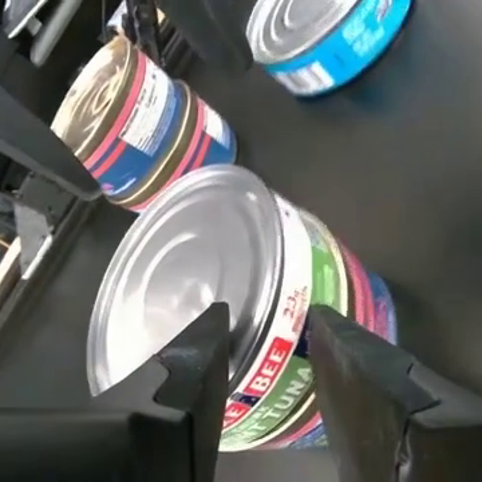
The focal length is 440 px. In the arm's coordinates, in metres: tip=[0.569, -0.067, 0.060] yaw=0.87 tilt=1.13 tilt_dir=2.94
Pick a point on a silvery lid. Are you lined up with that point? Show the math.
Silvery lid: pixel (202, 289)
Where the gripper would land if it went straight down: (274, 320)
Gap right in the picture ~ -0.017 m
Gap up in the picture ~ 0.011 m
Picture right, in the arm's axes = (cos(yaw), sin(yaw)) = (cos(0.87), sin(0.87)) = (0.645, 0.764)
Picture up, in the arm's axes = (-sin(yaw), cos(yaw)) = (-0.764, 0.645)
Move = gap right * picture right + gap up * picture up = -0.017 * (0.645, 0.764) + 0.011 * (-0.764, 0.645) = (-0.019, -0.006) m
Goal = tip + move = (0.569, -0.067) + (-0.019, -0.006) = (0.550, -0.073) m
Distance to move = sqrt((-0.019)**2 + (-0.006)**2) = 0.01992 m
Lined up (within 0.02 m)? 0.01992 < 0.02, so yes
